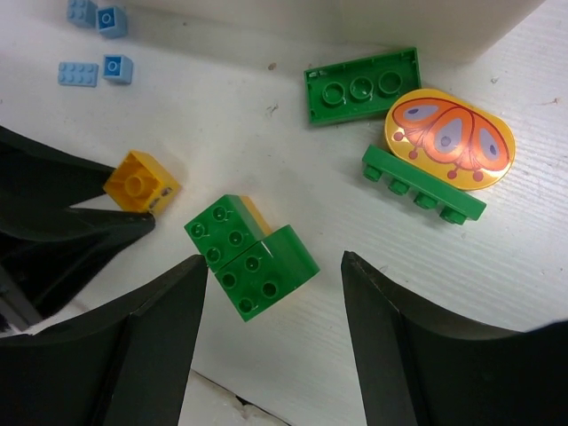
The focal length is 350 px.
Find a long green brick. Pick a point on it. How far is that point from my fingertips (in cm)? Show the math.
Where the fingertips would meet: at (273, 261), depth ≈ 14.9 cm
Long green brick: at (462, 208), depth ≈ 16.8 cm
Ahead = object depth − fingertip depth = 16.8 − 14.9 = 1.9 cm
Right of the fingertips ≈ 9.1 cm
Down from the fingertips ≈ -2.3 cm
Straight-line distance = √(ahead² + right² + down²) = √(1.9² + 9.1² + (-2.3)²) = 9.6 cm
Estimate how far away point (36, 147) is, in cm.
17.7
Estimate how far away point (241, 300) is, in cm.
18.6
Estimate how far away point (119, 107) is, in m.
0.246
